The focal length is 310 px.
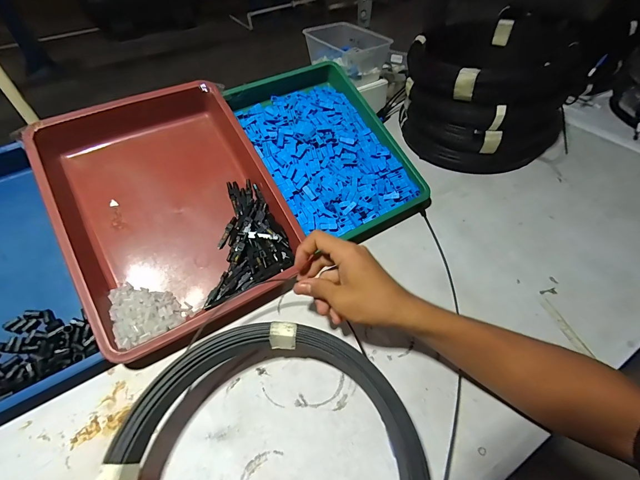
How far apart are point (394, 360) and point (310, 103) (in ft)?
1.472

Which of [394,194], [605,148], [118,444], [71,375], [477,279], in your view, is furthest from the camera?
[605,148]

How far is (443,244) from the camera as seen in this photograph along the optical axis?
0.464 meters

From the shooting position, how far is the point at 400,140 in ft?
2.198

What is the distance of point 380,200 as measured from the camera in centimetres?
50.1

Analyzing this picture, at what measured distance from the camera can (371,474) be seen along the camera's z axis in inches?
11.42

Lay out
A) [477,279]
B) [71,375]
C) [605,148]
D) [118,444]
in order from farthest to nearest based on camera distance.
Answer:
1. [605,148]
2. [477,279]
3. [71,375]
4. [118,444]

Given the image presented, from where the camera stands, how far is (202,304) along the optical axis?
16.49 inches

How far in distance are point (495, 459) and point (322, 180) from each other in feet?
1.313

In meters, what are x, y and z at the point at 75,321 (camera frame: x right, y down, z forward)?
(-0.298, 0.100, 0.382)

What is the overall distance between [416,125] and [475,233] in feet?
0.799

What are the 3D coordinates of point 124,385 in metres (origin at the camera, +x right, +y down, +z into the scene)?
(-0.224, 0.166, 0.358)

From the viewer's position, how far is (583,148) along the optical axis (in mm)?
591

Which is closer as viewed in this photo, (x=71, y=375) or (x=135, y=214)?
(x=71, y=375)

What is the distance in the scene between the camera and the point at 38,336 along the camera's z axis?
37.2cm

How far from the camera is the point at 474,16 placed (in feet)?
2.711

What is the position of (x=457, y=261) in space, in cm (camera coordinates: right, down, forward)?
(19.4, 3.0, 44.2)

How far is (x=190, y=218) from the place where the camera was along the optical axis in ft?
1.527

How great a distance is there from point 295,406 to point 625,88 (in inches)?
35.03

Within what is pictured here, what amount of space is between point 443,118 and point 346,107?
0.169m

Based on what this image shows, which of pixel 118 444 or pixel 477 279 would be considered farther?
pixel 477 279

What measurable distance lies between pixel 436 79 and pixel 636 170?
429mm

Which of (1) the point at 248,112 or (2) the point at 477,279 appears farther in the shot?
(1) the point at 248,112
